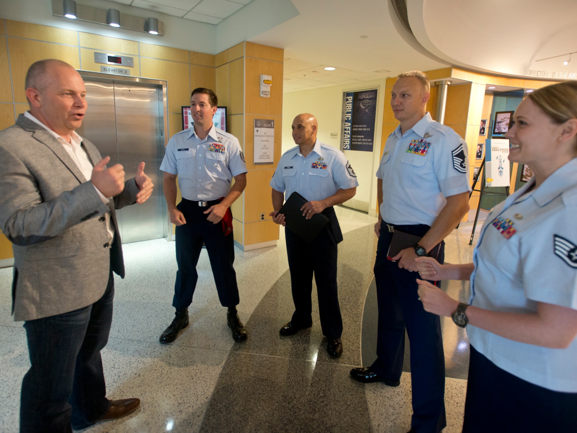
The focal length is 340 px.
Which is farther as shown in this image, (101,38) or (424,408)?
(101,38)

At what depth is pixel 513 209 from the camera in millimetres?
1035

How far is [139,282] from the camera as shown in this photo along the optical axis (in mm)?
3807

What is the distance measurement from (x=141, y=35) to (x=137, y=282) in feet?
10.6

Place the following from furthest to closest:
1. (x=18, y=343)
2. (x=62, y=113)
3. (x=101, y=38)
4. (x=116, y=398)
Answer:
(x=101, y=38) → (x=18, y=343) → (x=116, y=398) → (x=62, y=113)

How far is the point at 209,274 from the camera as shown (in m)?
4.04

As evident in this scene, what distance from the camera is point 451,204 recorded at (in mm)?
1718

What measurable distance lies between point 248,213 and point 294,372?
2.85 m

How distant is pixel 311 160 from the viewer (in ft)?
8.25

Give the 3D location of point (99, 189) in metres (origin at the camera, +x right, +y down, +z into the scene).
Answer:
(-0.68, -0.10, 1.22)

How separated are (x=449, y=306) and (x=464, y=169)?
2.97ft

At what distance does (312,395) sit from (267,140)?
3.50 m

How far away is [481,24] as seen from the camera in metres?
4.82

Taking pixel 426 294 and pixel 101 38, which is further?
pixel 101 38

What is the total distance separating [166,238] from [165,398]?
11.8 feet

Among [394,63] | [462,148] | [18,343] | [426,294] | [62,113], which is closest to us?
[426,294]

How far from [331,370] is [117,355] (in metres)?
1.58

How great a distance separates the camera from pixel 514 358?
996 millimetres

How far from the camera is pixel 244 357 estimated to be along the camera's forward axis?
8.26ft

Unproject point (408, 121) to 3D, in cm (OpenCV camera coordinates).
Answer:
(69, -54, 191)

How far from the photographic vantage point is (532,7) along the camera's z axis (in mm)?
4718

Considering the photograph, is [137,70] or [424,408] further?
[137,70]

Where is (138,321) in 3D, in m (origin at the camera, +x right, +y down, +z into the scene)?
(-1.33, 0.93, 3.01)
